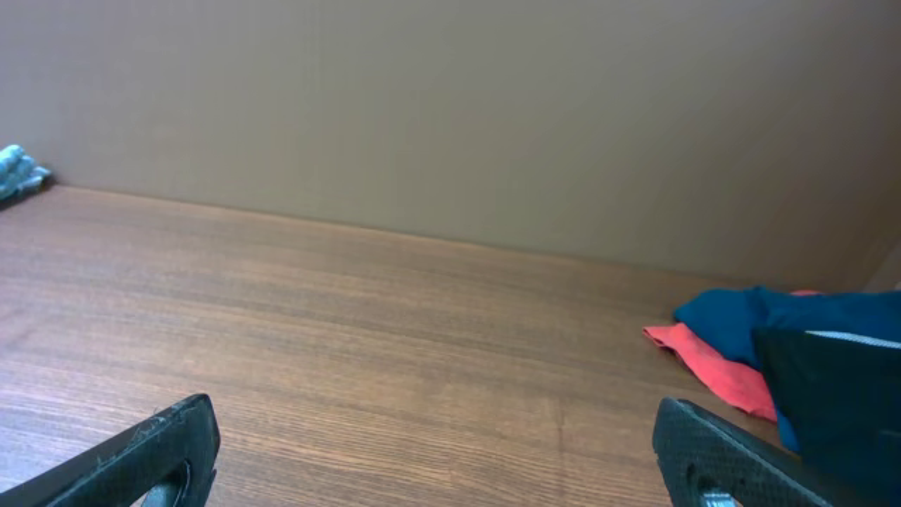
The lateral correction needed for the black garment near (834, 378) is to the right.
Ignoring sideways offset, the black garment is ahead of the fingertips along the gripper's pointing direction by 216 mm.
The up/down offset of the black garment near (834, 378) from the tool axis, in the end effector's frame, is 169 mm down.
